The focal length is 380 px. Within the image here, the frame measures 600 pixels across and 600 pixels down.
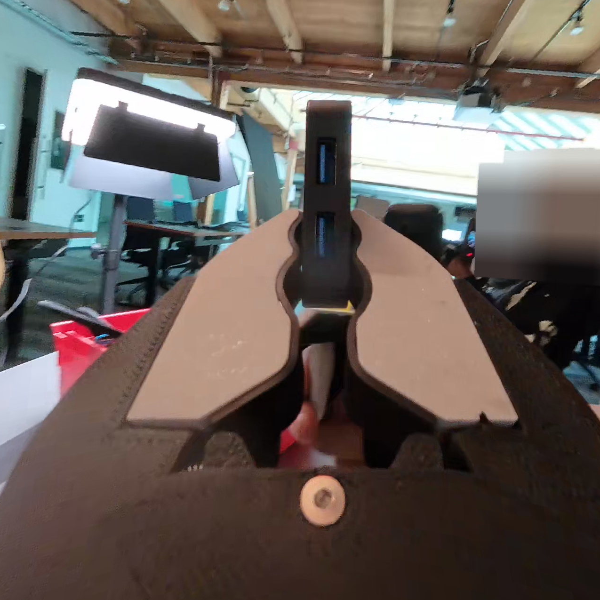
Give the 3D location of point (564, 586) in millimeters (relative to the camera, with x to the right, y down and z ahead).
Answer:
(30, 31, 47)

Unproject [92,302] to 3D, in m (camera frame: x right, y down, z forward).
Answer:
(-1.786, -0.039, 3.490)

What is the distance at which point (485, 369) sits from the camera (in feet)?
0.24

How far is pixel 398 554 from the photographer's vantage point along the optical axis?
1.97 inches

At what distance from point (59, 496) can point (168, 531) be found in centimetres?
1.9

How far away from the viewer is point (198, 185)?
72.2 cm

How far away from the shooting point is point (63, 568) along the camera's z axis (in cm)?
5.1

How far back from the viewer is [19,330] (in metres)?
2.28

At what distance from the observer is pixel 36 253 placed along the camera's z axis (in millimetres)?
1899

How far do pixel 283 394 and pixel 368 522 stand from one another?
0.091 feet

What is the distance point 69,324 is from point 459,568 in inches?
21.13

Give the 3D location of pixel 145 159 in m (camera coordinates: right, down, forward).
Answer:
(-0.202, -0.192, 0.492)

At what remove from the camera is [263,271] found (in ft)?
0.32

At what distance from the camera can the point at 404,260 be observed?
0.327 feet

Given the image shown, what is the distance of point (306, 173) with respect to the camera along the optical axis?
0.324 feet
